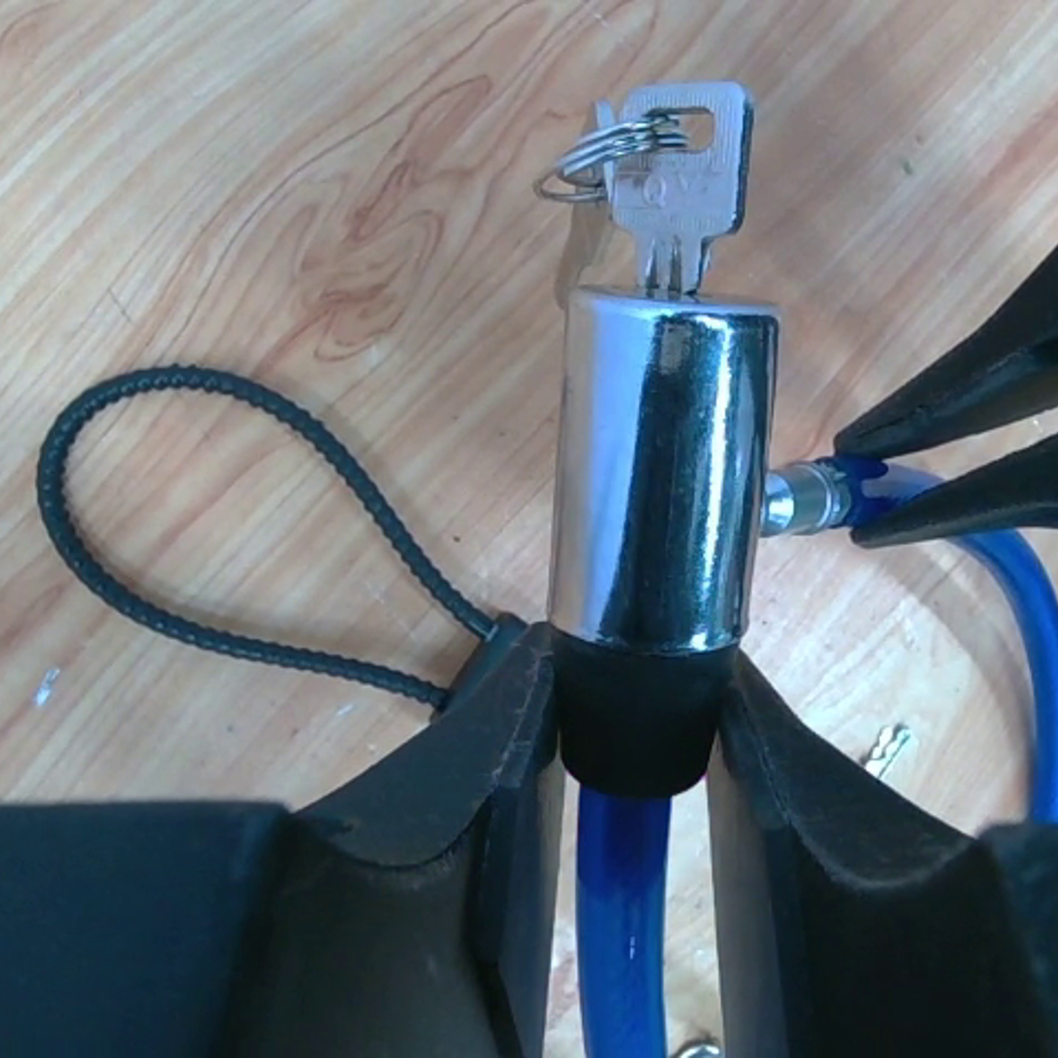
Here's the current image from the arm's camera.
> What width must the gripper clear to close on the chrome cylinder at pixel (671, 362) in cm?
2.4 centimeters.
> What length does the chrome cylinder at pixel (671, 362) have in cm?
3.9 centimeters.
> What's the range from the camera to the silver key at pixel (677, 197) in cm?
10.6 centimeters.
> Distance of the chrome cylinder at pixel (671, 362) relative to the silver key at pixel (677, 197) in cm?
2.1 centimeters.
